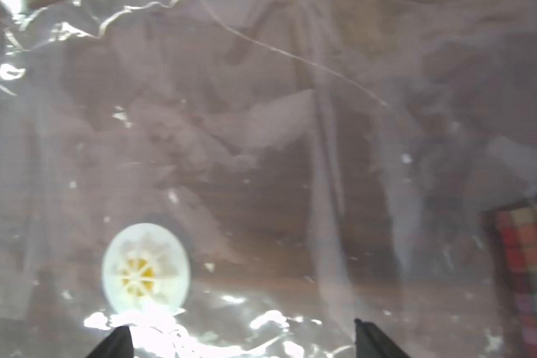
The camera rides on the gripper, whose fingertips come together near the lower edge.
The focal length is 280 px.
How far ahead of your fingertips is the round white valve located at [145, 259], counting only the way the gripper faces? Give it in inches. 3.0 inches in the pointing direction.
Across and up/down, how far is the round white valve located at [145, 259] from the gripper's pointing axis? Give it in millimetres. Move the gripper 54 millimetres left and 35 millimetres down.
